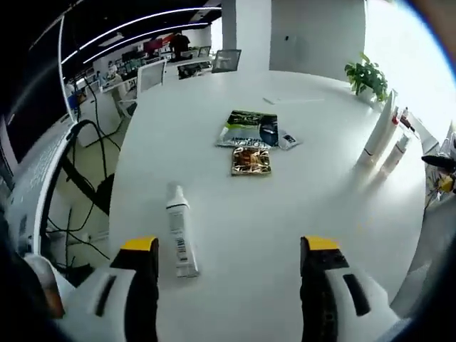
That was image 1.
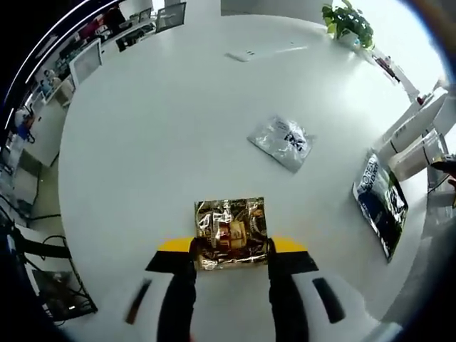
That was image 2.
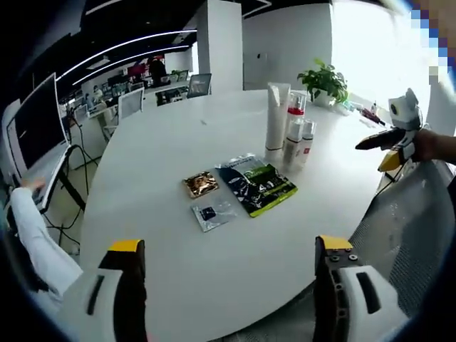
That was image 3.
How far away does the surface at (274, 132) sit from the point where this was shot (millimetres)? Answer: 313 millimeters.
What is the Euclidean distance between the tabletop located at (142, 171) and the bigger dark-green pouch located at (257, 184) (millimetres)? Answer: 294 millimeters.
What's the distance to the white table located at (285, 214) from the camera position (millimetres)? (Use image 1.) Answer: 183 millimeters.
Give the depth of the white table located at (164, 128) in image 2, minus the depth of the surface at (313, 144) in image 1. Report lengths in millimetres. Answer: -111 millimeters.
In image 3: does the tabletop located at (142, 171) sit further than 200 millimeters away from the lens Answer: Yes.
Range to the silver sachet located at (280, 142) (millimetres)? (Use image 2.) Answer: 156 millimeters.
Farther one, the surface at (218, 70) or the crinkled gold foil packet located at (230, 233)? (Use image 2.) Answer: The surface at (218, 70).
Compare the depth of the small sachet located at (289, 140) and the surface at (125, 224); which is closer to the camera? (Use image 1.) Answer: The surface at (125, 224).
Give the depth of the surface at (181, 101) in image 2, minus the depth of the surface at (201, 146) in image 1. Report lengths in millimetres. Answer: -94 millimeters.
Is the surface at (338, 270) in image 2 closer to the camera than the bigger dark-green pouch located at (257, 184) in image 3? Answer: Yes.
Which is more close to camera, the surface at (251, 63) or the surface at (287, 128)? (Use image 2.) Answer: The surface at (287, 128).
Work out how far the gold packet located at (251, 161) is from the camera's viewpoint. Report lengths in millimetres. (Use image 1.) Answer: 247 millimeters.
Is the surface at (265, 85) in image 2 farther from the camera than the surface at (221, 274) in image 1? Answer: Yes.
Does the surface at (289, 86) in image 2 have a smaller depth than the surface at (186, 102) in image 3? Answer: Yes.
